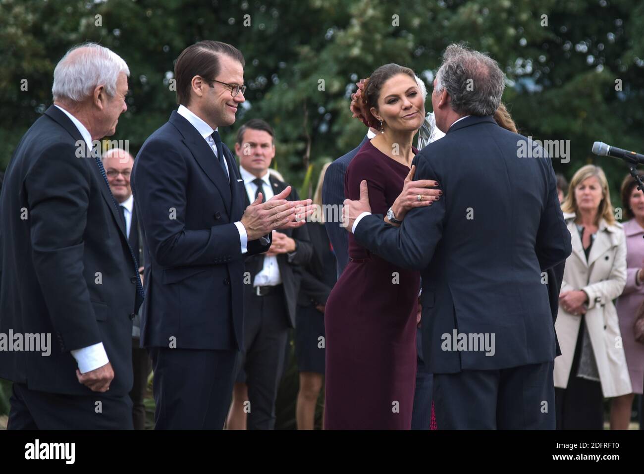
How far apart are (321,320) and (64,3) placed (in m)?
10.1

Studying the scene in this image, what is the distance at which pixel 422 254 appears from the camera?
3268mm

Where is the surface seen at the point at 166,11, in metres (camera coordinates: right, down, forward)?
(-2.95, -4.30, 15.44)

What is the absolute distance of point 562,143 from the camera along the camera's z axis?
14094 mm

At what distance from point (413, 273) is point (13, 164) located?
1.90 metres

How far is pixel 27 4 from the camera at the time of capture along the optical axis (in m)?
14.3

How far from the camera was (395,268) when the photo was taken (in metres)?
3.95

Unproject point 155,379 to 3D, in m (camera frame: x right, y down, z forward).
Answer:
(-0.75, 0.64, 3.65)

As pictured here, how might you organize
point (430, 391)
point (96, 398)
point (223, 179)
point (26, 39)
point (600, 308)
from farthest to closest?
point (26, 39), point (600, 308), point (430, 391), point (223, 179), point (96, 398)

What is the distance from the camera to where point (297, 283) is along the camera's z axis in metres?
6.53

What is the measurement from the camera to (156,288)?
362 centimetres

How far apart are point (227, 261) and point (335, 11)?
1135 centimetres

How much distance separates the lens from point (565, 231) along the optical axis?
361 cm

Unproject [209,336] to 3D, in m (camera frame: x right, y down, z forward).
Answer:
(-0.50, 0.44, 3.58)

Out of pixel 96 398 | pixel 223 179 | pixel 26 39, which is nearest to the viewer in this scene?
pixel 96 398

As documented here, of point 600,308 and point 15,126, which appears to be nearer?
point 600,308

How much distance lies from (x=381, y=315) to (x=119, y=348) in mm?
1338

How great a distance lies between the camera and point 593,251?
6773 mm

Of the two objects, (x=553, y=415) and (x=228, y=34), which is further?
(x=228, y=34)

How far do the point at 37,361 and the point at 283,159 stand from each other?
1079cm

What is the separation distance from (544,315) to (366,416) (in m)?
1.10

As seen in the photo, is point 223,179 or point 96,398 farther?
point 223,179

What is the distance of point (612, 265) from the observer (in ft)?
22.2
